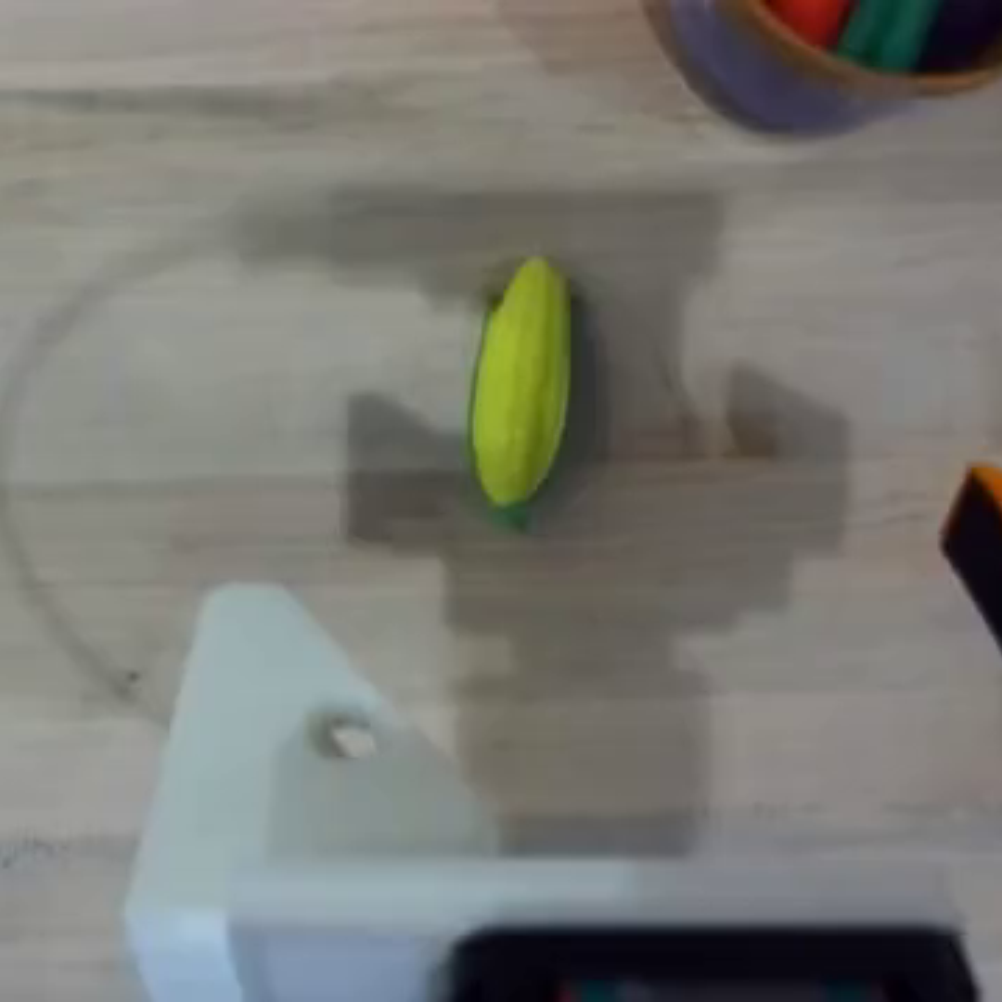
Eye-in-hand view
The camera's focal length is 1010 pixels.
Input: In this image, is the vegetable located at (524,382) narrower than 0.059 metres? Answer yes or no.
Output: yes
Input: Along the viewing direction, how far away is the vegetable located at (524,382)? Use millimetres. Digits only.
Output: 355
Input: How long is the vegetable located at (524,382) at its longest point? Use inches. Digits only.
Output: 3.5
